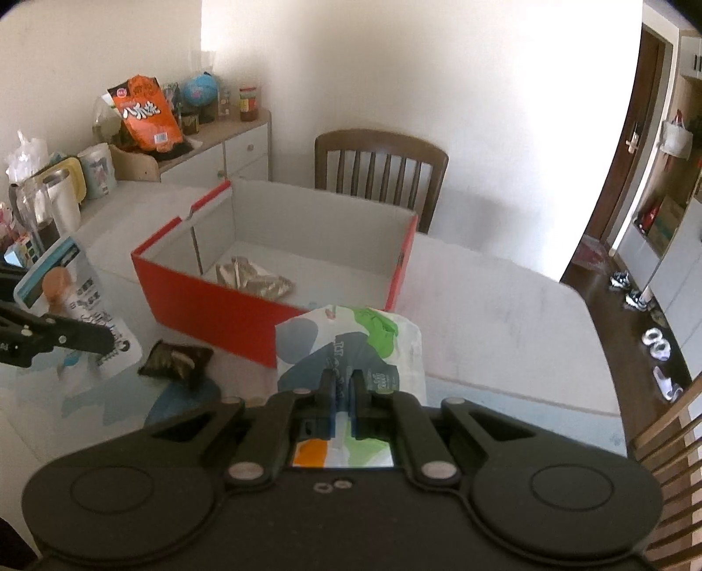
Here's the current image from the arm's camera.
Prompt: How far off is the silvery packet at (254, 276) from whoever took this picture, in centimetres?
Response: ~40.4cm

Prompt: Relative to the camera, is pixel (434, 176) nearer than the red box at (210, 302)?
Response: no

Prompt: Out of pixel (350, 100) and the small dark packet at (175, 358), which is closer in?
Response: the small dark packet at (175, 358)

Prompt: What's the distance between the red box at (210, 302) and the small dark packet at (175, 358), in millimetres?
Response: ~75mm

